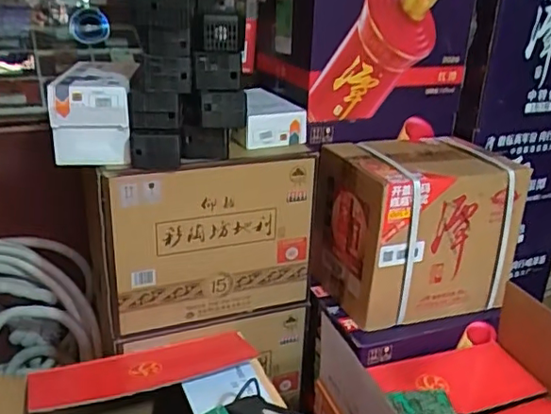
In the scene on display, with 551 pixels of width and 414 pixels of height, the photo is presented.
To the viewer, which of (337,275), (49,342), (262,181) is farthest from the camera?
(49,342)

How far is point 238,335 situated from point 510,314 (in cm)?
51.3

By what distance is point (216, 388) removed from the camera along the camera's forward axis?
98.4 cm

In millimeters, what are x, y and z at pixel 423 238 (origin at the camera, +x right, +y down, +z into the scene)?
(258, 55, 1003)

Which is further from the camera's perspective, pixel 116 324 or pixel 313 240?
pixel 313 240

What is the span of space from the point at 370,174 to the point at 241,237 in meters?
0.258

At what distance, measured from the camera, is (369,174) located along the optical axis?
3.229ft

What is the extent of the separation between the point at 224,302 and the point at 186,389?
17.8 centimetres

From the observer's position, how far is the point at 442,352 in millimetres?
1071

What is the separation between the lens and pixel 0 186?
117.9 centimetres

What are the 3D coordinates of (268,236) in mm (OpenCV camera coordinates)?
(-13, 55, 1067)

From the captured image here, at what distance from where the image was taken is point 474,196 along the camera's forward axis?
0.996 metres

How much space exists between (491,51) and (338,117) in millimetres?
334

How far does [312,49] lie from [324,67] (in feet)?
0.133

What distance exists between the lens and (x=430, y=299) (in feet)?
3.515

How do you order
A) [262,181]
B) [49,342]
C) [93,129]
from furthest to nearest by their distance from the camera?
[49,342] > [262,181] > [93,129]

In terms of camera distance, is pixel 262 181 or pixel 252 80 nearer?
pixel 262 181

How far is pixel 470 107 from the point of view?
1183mm

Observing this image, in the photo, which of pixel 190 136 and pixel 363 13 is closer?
pixel 190 136

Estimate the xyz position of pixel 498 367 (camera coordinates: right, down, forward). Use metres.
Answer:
(0.406, 0.291, 1.044)

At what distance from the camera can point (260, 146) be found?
1.058 metres

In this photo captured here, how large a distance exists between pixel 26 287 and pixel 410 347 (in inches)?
31.69

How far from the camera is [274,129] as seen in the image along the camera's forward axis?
3.446 feet
